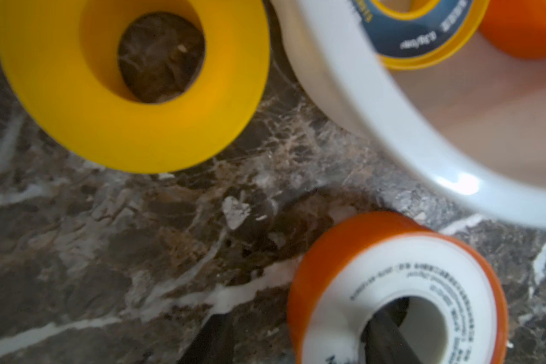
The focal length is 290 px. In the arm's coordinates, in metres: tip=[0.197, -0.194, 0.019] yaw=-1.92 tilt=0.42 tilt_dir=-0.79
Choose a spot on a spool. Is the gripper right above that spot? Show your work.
Spool: at (379, 261)
Going straight down, the gripper lands at: (297, 326)
Gap right in the picture ≈ 0.022 m
Gap up in the picture ≈ 0.024 m
Picture right, in the arm's axes = (cos(yaw), sin(yaw)) = (cos(-1.92), sin(-1.92)) = (-0.342, -0.940)
Picture up, in the arm's axes = (-sin(yaw), cos(yaw)) = (0.940, -0.342)
Move = gap right * picture right + gap up * picture up = 0.022 * (-0.342, -0.940) + 0.024 * (0.940, -0.342) = (0.015, -0.029) m
New position = tip + move = (0.197, -0.194) + (0.015, -0.029) = (0.212, -0.223) m
Distance to move = sqrt(0.015^2 + (-0.029)^2) = 0.033 m
Lined up (within 0.02 m)? 0.033 >= 0.02, so no
